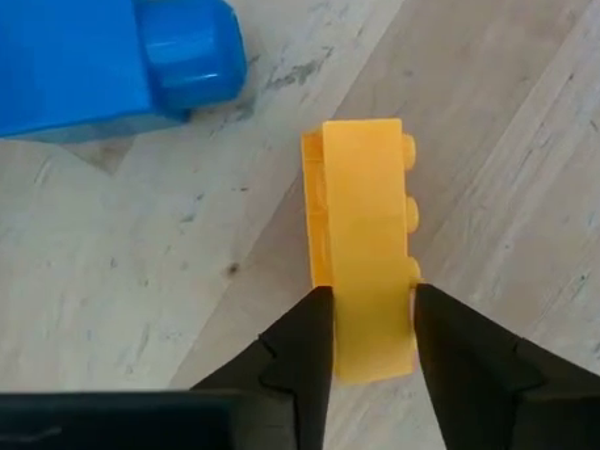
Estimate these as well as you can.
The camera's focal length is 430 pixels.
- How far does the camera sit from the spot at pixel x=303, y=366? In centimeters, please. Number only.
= 6.6
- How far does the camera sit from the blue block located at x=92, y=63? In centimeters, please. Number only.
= 9.7
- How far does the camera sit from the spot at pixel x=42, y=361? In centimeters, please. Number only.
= 14.3
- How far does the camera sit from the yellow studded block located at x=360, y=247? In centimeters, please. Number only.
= 10.2
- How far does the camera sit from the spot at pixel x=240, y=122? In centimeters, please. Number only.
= 12.9
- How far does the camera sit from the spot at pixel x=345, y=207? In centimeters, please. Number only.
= 10.1
